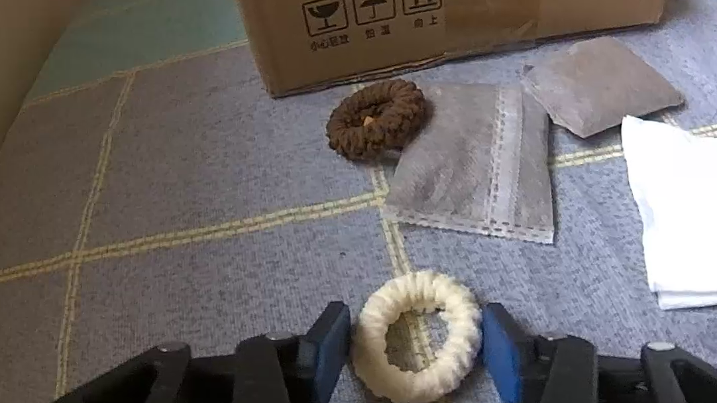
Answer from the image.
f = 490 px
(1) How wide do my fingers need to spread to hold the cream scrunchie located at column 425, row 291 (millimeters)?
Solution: 38
